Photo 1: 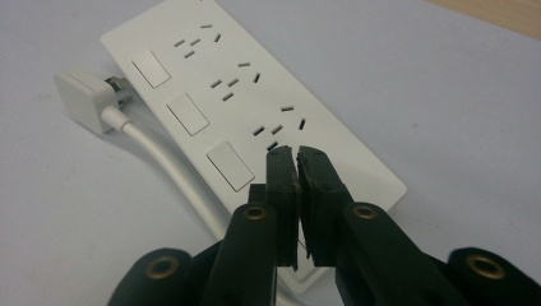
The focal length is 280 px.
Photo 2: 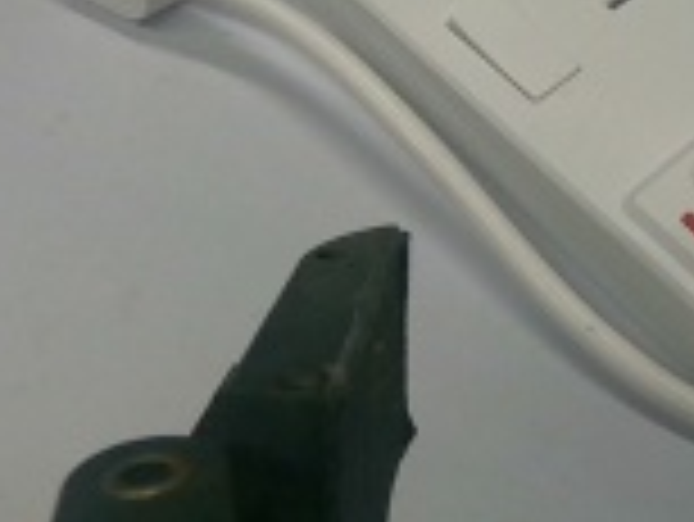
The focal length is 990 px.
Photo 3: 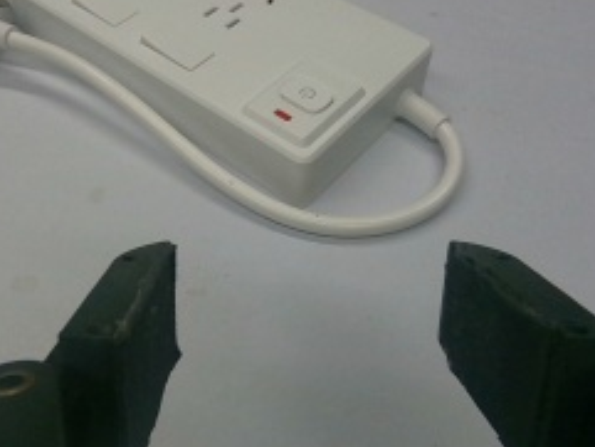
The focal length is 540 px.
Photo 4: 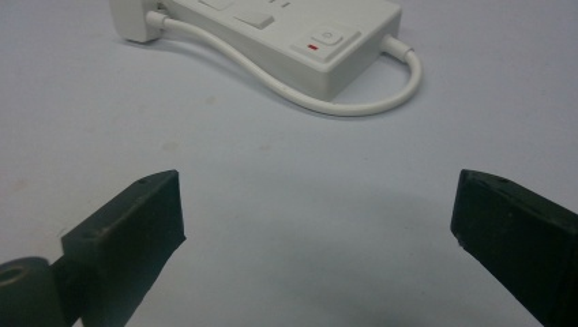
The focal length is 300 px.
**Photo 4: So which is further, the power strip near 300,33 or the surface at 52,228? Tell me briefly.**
The power strip near 300,33, it's more distant.

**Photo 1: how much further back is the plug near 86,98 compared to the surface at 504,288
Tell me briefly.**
Just about 11.4 cm.

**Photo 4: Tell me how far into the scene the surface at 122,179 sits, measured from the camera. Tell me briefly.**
The surface at 122,179 sits about 16.7 cm away.

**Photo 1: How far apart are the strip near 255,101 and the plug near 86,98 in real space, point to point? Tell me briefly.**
~10.2 cm

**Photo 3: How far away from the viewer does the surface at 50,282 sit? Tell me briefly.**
The depth is 17.3 cm.

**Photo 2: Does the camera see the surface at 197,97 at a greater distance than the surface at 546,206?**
Yes.

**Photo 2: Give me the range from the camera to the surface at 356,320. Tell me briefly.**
Somewhere near 8.5 cm.

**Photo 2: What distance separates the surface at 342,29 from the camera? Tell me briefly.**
The camera is 23.8 cm from the surface at 342,29.

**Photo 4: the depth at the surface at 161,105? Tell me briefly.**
I'd estimate 20.0 cm.

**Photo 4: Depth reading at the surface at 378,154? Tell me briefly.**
16.1 cm, roughly.

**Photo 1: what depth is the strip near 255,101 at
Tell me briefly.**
Close to 17.4 cm.

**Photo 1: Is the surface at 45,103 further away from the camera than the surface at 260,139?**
Yes.

